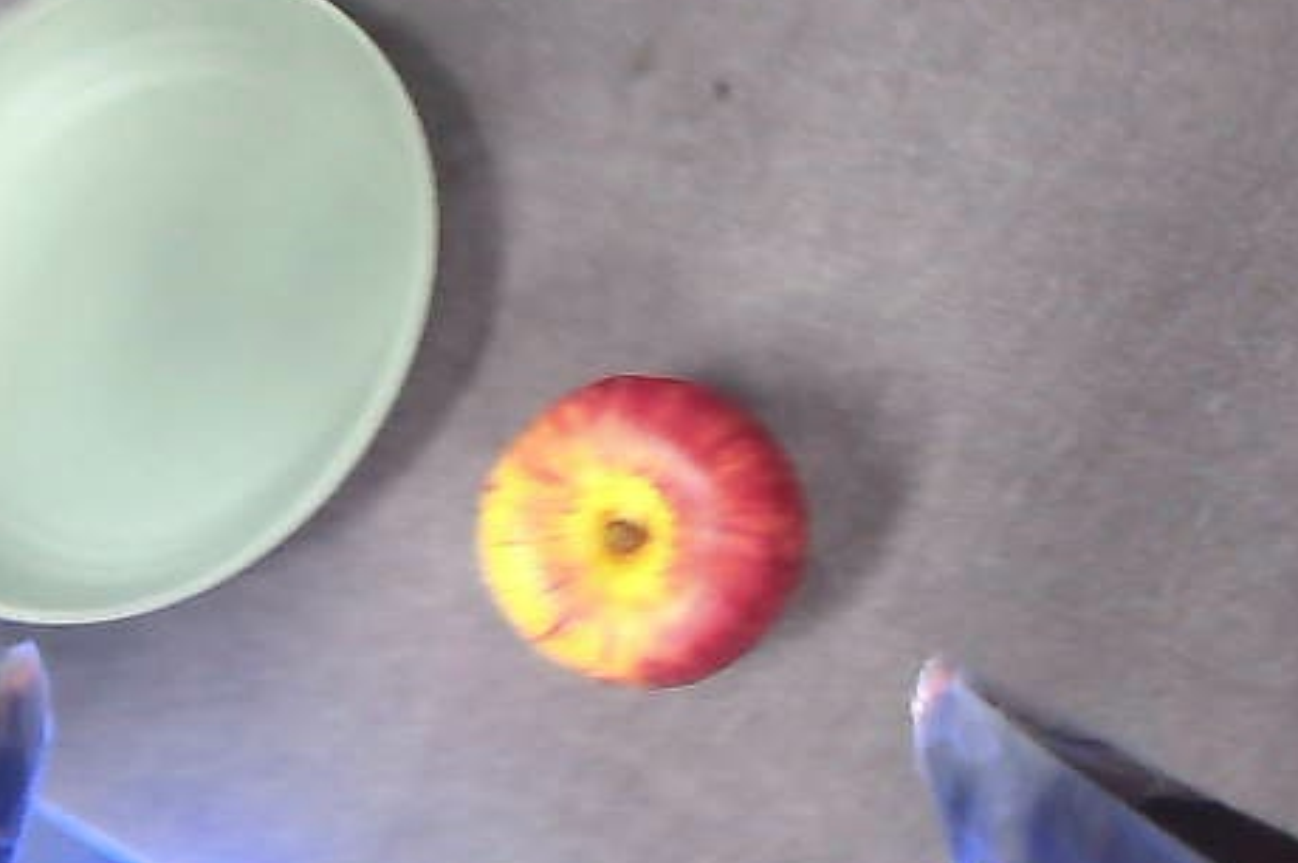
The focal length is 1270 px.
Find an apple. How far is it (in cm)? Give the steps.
Location: (641, 531)
Edge pixels: (533, 642), (755, 421)
Apparent span = sqrt((755 - 533)**2 + (642 - 421)**2) = 313 px
Real span ~ 6.6 cm
Depth = focal length * real span / apparent span = 1270 * 6.6 / 313 = 26.8 cm
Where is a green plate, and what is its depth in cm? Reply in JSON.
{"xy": [125, 291], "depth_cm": 39.2}
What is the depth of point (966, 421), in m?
0.308
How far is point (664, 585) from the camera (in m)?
0.261
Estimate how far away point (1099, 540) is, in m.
0.293
